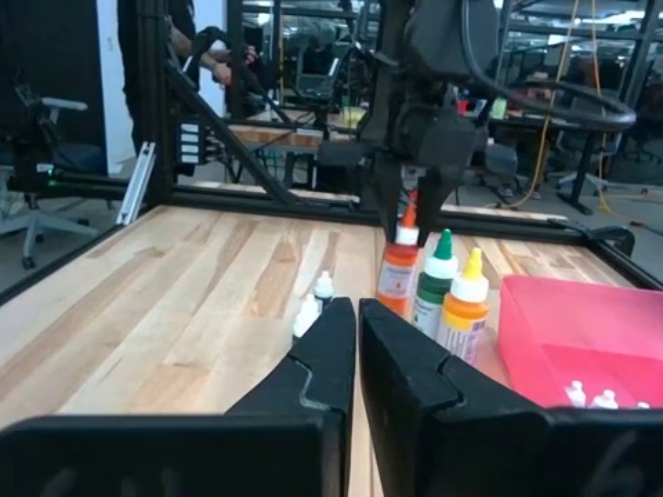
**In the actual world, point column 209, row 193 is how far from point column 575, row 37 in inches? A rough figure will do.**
~169 inches

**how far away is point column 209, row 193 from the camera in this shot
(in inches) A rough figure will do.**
~31 inches

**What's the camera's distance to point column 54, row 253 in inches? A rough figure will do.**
~102 inches

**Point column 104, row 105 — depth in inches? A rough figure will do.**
~122 inches

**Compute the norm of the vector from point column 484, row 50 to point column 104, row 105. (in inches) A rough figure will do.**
~133 inches

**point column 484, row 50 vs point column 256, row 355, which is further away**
point column 256, row 355

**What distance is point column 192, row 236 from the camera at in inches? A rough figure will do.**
~26 inches

